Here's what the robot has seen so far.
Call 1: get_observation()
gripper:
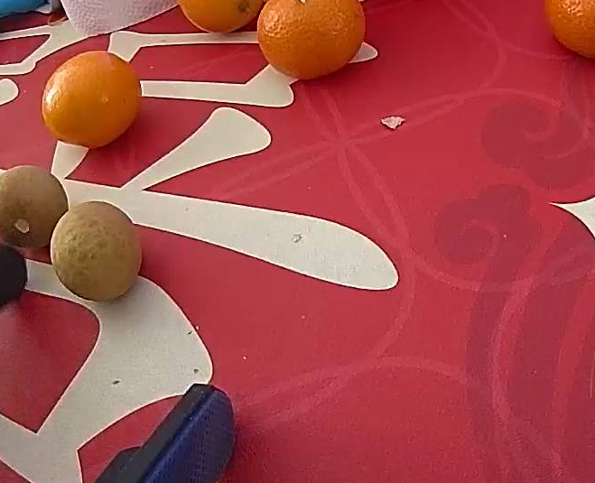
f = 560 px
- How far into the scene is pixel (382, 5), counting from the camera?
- 0.205m, roughly.
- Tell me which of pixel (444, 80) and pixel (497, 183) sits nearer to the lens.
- Looks like pixel (497, 183).
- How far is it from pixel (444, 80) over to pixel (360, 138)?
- Best guess: 0.036m.
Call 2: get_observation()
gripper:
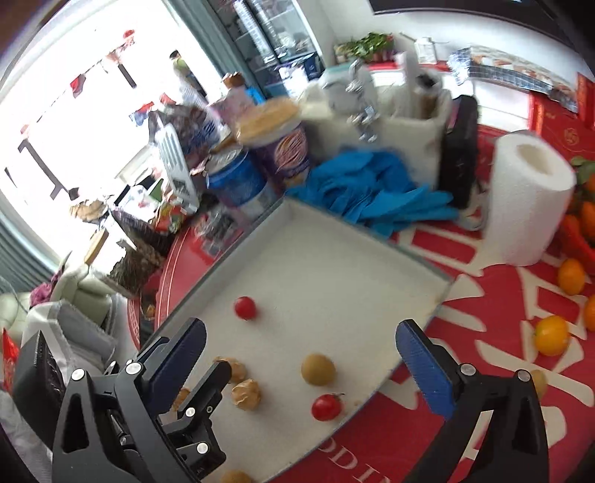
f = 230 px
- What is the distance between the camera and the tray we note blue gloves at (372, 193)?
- Somewhere near 0.228m.
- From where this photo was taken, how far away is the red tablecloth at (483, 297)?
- Roughly 0.150m from the viewpoint.
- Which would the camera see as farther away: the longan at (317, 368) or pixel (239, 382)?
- Pixel (239, 382) is more distant.
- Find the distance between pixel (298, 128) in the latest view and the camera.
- That's 0.229m.
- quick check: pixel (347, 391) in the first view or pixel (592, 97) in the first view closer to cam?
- Pixel (347, 391) in the first view, by the look of it.
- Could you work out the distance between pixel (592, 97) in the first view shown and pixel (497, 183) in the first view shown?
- Looks like 0.049m.
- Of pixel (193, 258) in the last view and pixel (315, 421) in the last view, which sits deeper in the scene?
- Probably pixel (193, 258) in the last view.
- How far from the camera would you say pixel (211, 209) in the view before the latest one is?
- Around 0.162m.
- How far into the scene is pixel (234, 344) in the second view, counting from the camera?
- Pixel (234, 344) in the second view sits about 0.218m away.
